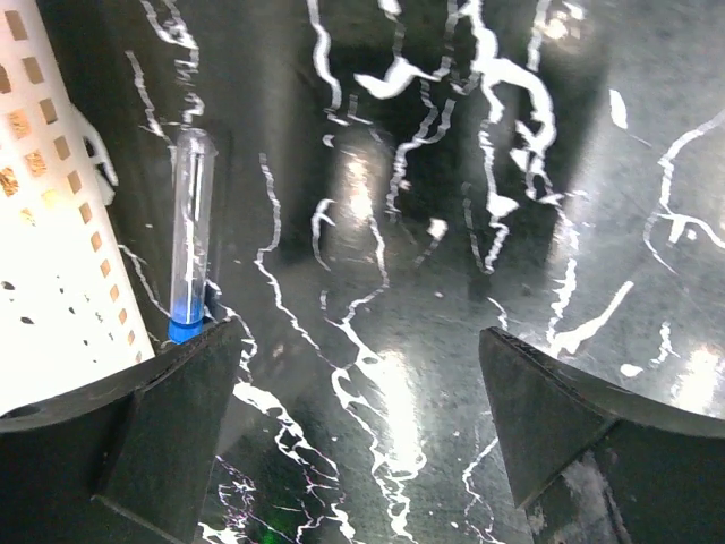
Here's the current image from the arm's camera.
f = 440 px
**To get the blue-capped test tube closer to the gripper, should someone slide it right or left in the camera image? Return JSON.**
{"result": "right"}

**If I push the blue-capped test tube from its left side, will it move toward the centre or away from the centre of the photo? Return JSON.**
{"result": "toward the centre"}

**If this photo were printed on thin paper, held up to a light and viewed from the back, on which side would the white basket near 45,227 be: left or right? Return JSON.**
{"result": "right"}

